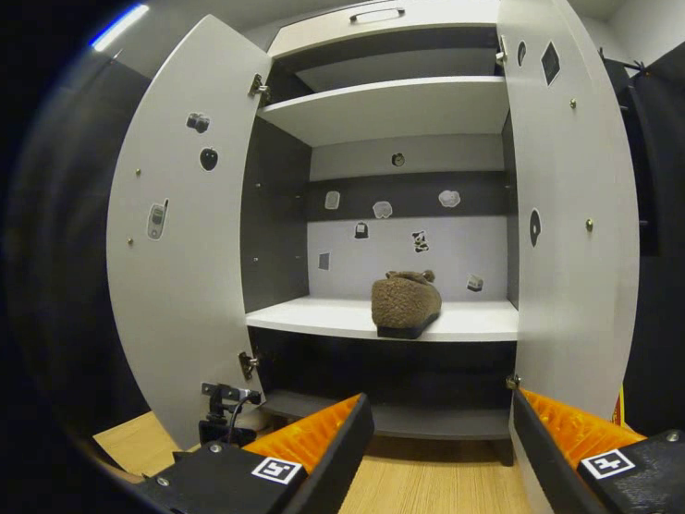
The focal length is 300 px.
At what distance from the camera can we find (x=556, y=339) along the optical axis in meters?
0.195

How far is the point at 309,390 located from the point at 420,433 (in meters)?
0.271

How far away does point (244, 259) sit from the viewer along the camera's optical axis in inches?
22.68

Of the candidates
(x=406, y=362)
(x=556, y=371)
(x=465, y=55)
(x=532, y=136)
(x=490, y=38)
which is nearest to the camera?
(x=556, y=371)

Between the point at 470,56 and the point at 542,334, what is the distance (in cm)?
65.8

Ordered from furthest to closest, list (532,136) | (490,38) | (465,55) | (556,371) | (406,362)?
(406,362) → (465,55) → (490,38) → (532,136) → (556,371)

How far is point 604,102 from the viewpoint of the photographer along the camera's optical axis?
0.096 metres

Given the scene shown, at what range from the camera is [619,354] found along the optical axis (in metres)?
0.098

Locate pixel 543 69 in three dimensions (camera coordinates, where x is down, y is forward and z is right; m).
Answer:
(-0.206, 0.174, 0.166)

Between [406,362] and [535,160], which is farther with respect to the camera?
[406,362]

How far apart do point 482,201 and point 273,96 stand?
582 mm

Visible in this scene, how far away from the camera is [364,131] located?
680 mm

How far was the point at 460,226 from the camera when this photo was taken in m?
0.681

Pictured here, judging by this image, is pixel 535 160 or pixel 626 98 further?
pixel 626 98

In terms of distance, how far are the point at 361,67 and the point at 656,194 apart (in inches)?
37.47

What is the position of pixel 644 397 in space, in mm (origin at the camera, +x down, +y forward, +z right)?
(530, 441, 873)

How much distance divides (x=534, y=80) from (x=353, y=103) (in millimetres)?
373

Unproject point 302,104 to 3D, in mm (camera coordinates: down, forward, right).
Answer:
(-332, 514, -103)

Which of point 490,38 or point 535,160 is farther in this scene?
point 490,38

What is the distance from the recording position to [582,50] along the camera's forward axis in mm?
96

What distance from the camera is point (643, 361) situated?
1.563 feet

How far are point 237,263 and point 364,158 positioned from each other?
46.1 centimetres

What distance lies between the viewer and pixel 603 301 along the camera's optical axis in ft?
0.386
